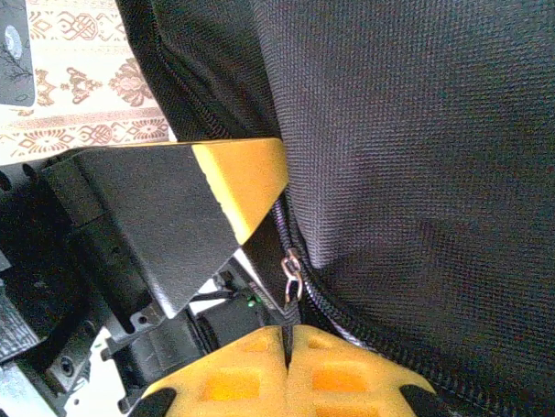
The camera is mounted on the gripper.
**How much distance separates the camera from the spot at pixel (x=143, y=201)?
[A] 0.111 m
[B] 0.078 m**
[A]

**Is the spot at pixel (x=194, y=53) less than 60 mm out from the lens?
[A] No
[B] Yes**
[A]

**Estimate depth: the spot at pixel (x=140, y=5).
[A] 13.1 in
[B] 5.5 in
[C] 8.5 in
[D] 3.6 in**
[B]

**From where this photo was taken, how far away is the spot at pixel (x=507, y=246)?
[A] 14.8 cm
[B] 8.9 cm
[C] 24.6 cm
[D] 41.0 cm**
[B]

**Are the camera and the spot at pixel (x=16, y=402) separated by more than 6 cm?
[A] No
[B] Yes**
[B]

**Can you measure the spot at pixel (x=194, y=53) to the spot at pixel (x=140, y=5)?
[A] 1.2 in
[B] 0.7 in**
[A]

